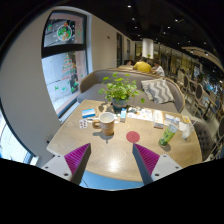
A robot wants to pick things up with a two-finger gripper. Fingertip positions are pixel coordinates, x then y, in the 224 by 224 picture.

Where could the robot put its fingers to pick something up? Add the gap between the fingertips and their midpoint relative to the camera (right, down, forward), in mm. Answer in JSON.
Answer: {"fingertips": [[170, 122], [179, 125]], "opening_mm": 59, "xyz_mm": [320, 64, 360]}

